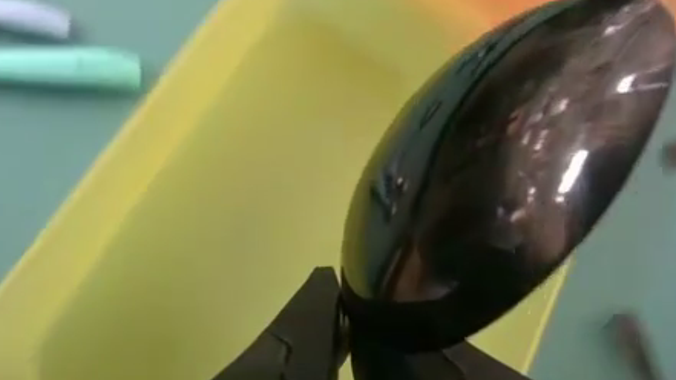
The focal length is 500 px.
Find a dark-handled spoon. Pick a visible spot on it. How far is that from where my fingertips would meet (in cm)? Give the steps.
Where the fingertips would meet: pixel (344, 289), depth: about 11.0 cm
Dark-handled spoon: pixel (502, 166), depth: about 6.4 cm
Ahead = object depth - fingertip depth = 6.4 - 11.0 = -4.6 cm
Right of the fingertips: about 1.6 cm
Down from the fingertips: about -2.4 cm
Distance = sqrt(ahead^2 + right^2 + down^2) = sqrt((-4.6)^2 + 1.6^2 + (-2.4)^2) = 5.4 cm
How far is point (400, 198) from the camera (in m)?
0.073
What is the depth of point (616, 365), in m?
0.281
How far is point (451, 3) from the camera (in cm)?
23.8
